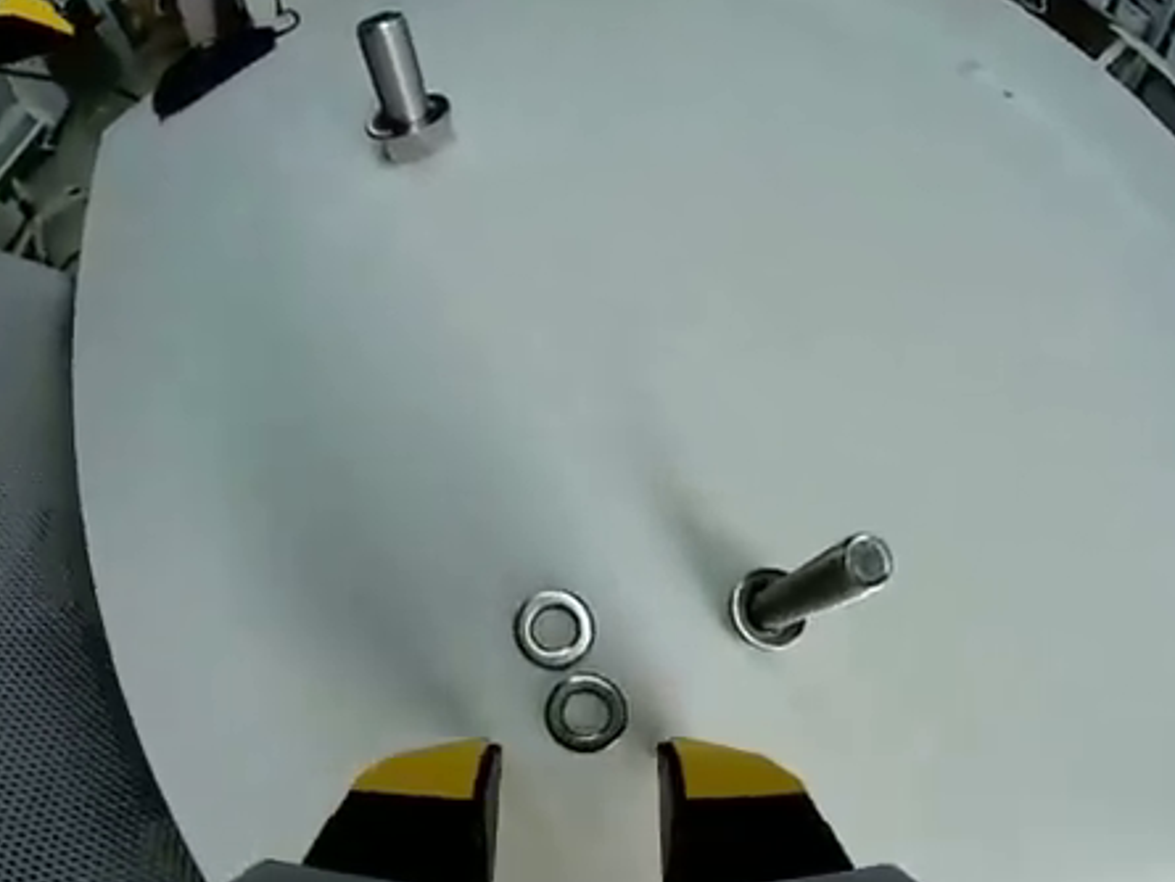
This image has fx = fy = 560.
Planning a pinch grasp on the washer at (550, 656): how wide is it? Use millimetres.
19 mm
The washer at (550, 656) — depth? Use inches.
5.2 in
